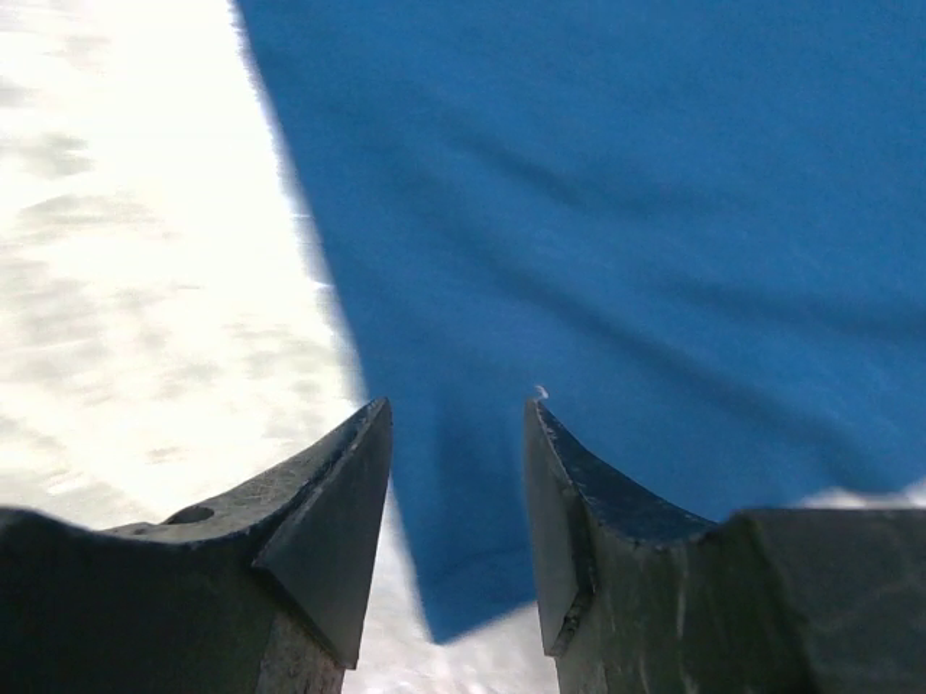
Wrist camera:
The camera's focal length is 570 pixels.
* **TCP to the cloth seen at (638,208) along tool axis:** 2.9 in
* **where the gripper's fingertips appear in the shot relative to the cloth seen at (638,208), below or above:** below
